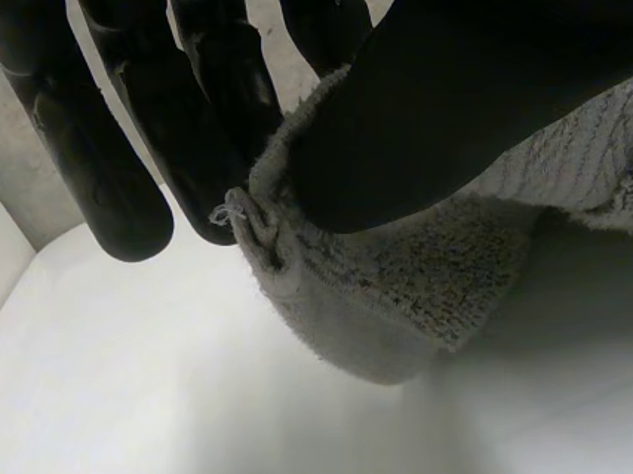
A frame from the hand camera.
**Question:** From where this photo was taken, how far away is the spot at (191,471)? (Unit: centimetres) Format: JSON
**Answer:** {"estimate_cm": 22.5}

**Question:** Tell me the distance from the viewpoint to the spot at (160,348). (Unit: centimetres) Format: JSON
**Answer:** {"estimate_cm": 32.4}

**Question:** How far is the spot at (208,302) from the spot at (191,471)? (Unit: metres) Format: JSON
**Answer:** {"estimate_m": 0.136}

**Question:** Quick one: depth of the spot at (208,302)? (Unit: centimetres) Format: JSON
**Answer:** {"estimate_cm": 34.9}

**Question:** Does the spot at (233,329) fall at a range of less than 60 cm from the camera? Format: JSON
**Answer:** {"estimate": true}

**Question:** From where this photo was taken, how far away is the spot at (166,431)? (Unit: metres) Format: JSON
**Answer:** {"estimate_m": 0.254}

